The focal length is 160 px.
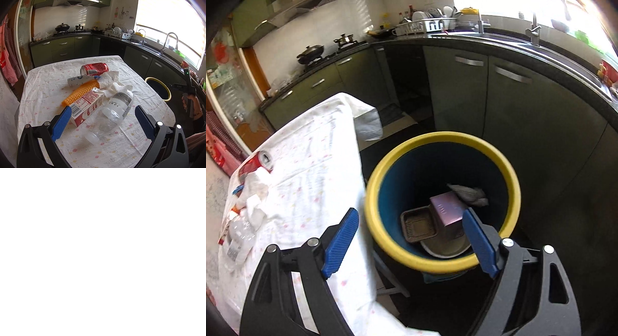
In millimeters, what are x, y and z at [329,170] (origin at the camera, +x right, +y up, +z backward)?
(-127, -1, -225)

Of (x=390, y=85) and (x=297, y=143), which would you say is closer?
(x=297, y=143)

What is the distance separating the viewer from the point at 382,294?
61.0cm

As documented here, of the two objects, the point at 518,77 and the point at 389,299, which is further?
the point at 389,299

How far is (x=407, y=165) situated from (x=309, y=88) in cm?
146.3

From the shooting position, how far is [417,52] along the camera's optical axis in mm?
673

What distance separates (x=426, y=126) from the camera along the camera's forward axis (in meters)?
1.174

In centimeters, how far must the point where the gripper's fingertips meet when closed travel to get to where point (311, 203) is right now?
15.6

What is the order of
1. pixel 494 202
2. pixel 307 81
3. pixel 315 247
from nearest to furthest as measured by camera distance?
1. pixel 315 247
2. pixel 494 202
3. pixel 307 81

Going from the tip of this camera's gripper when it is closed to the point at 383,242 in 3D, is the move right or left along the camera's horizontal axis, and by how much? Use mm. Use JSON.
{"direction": "left", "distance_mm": 35}

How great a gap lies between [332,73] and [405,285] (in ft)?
5.611

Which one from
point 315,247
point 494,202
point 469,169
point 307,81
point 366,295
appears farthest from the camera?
point 307,81

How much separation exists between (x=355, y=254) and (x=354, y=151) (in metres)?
0.192

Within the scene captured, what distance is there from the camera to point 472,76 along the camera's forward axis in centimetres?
48.2

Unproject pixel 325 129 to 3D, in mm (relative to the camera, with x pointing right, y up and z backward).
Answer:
(-191, 89, -312)

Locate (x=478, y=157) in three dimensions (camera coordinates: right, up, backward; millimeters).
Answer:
(123, 22, -268)

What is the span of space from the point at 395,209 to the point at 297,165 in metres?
0.220

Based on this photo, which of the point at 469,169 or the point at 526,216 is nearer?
the point at 469,169

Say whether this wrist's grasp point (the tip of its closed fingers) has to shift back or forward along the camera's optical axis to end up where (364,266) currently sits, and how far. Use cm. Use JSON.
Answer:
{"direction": "forward", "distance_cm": 3.6}

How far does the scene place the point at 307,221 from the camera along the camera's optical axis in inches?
6.89

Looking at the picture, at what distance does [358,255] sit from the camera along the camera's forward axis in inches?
6.60

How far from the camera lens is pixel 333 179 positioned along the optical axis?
0.212m

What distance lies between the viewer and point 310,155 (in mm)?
265

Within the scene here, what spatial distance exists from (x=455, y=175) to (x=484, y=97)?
1.211ft

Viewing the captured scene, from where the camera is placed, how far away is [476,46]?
14.44 inches

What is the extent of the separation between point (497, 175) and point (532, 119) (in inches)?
11.44

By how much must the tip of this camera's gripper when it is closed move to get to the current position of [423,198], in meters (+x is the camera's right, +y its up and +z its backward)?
(0.029, -0.030, -0.228)
